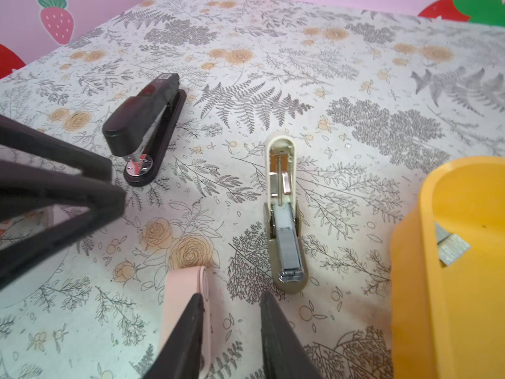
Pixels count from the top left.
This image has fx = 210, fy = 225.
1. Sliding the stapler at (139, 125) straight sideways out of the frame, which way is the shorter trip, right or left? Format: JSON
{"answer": "left"}
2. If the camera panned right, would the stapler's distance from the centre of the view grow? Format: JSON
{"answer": "yes"}
